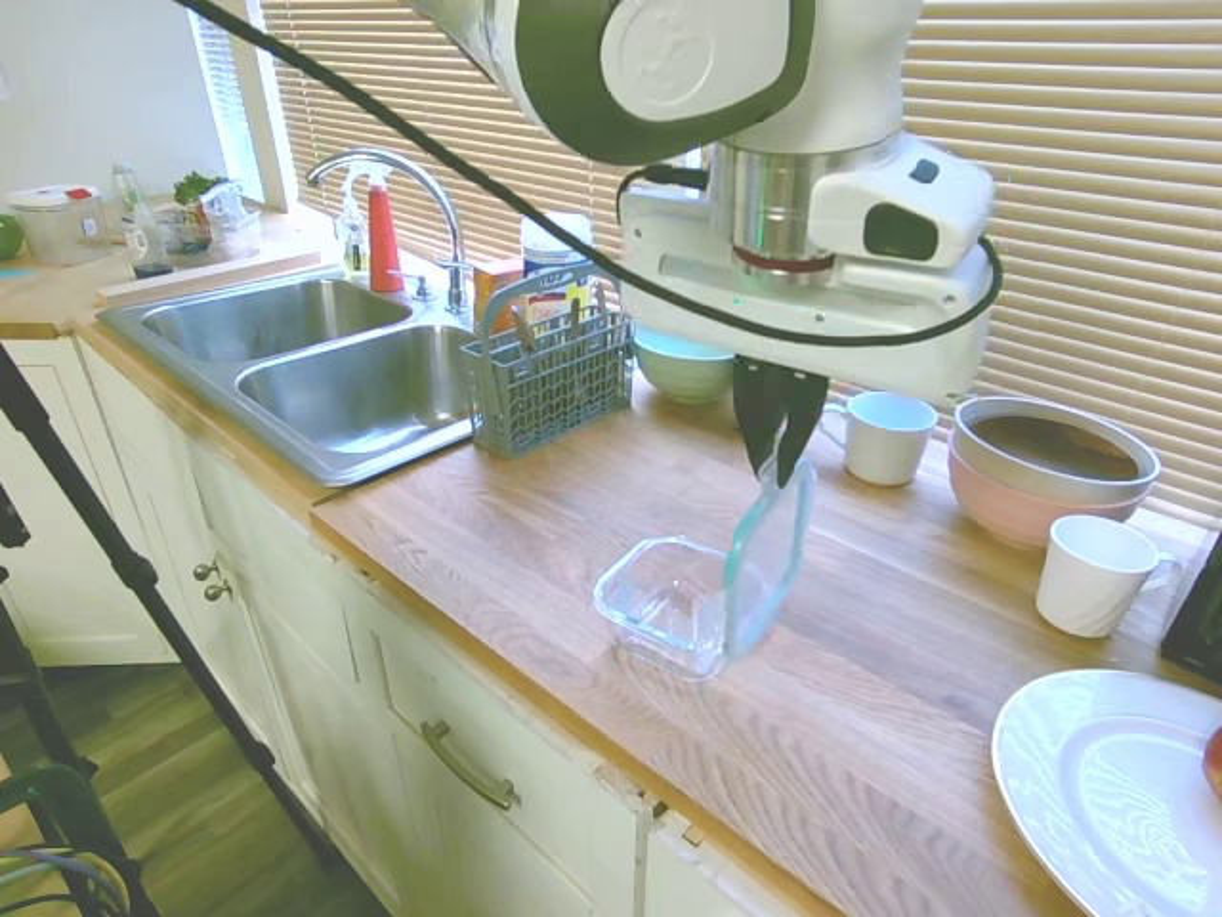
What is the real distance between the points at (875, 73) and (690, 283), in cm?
14.1
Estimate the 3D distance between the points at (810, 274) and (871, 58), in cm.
10.2
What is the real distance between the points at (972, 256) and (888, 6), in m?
0.110
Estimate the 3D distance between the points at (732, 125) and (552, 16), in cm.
7.7
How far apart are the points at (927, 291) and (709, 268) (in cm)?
11.3
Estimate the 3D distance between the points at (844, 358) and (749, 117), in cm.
14.6
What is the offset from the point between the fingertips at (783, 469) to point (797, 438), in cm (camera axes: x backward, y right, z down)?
3.6, 0.0, -1.9
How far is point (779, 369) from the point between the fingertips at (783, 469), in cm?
8.4
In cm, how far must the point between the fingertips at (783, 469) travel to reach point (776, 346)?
10.4
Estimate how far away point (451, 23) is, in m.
0.345
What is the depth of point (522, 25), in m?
0.258
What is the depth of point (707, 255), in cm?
40.3
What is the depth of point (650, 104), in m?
0.267
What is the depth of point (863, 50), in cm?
29.5
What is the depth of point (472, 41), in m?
0.338
